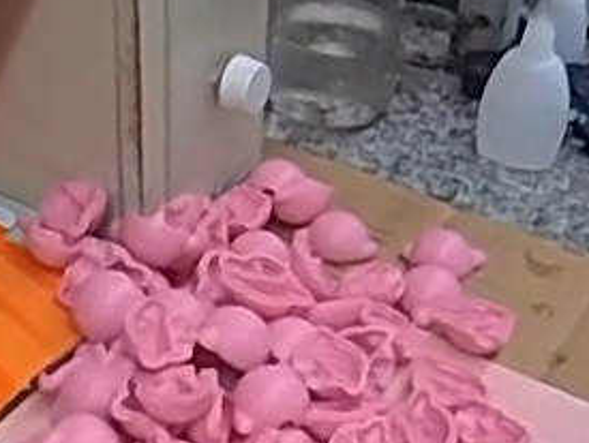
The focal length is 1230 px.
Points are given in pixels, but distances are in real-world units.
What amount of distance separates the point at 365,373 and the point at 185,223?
98 millimetres

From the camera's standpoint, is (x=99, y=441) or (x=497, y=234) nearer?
(x=99, y=441)

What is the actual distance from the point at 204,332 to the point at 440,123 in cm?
26.4

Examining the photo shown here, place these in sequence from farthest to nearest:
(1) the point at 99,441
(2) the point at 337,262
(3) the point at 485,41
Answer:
(3) the point at 485,41
(2) the point at 337,262
(1) the point at 99,441

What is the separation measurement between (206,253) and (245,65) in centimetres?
8.4

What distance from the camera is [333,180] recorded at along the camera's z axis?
614 millimetres

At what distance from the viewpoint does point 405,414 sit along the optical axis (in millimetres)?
472

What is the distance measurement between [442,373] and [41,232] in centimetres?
17.4

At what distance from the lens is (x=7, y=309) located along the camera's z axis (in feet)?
1.63

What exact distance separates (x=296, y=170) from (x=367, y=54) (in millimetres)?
125

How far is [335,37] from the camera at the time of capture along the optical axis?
2.239 ft

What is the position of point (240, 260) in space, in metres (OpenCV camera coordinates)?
(-0.023, 0.016, 0.523)

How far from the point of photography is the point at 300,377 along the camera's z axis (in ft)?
1.54

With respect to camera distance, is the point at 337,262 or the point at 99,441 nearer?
the point at 99,441

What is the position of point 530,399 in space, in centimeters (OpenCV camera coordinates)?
(9.4, 7.1, 49.6)

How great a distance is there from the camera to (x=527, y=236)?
60.0 centimetres

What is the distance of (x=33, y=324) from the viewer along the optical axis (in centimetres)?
49.0

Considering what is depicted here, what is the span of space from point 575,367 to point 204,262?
0.16 metres

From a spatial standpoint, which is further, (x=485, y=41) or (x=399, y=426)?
(x=485, y=41)

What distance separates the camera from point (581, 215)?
622mm

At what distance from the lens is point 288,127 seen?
66.7 centimetres

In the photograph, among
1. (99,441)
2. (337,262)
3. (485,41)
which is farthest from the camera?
(485,41)

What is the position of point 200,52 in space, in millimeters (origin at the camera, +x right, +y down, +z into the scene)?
(-41, -74, 539)
